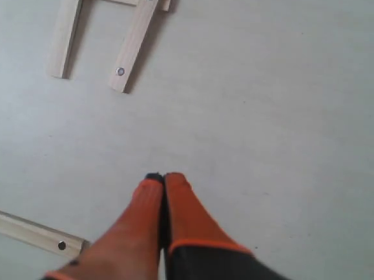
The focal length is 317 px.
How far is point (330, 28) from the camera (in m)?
0.274
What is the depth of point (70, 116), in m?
0.303
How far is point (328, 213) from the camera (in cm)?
26.3
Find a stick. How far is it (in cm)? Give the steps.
Location: (29, 230)
Opposite edges: (27, 243), (34, 222)
Size in pixels = sqrt((34 - 27)^2 + (243 - 222)^2) = 22 px
Actual size ≈ 2.0 cm
Depth = focal length * actual size / size in pixels = 317 * 2.0 / 22 = 28.8 cm
